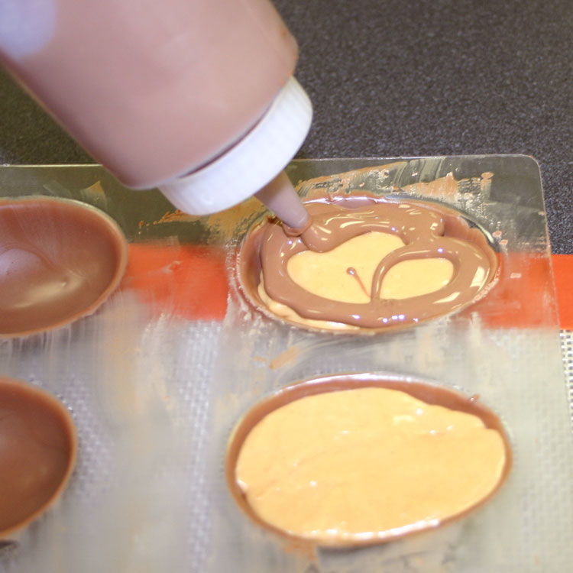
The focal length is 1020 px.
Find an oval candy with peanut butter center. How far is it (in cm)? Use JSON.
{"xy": [367, 464], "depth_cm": 29.6}
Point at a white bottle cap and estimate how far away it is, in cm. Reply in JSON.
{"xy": [247, 157], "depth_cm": 26.1}
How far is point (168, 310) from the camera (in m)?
0.33
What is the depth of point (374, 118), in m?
0.41
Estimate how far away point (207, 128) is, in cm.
24.8
